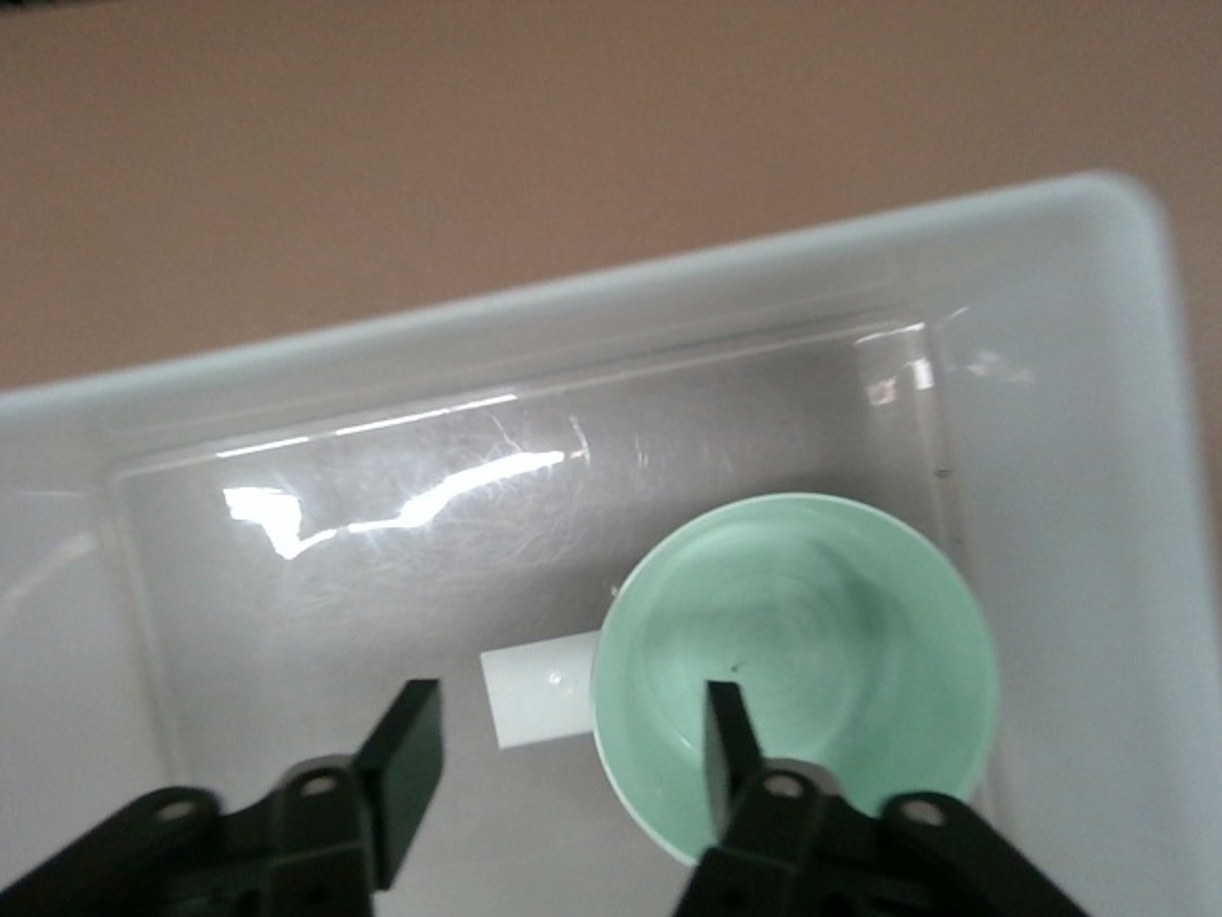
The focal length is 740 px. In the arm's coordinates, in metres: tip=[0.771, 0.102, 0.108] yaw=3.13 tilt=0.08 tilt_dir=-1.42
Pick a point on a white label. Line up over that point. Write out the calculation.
White label: pixel (541, 690)
Spot straight below the gripper: (587, 666)
Gap right in the picture ~ -0.019 m
Gap up in the picture ~ -0.018 m
Picture right, in the arm's axes = (cos(yaw), sin(yaw)) = (cos(3.13), sin(3.13)) = (-1.000, 0.012)
Picture up, in the arm's axes = (-sin(yaw), cos(yaw)) = (-0.012, -1.000)
Move = gap right * picture right + gap up * picture up = -0.019 * (-1.000, 0.012) + (-0.018) * (-0.012, -1.000) = (0.019, 0.018) m
Target = tip + move = (0.771, 0.102) + (0.019, 0.018) = (0.790, 0.120) m
Distance to move = sqrt(0.019**2 + 0.018**2) = 0.026 m
Already lined up (within 0.02 m)? 0.026 >= 0.02, so no
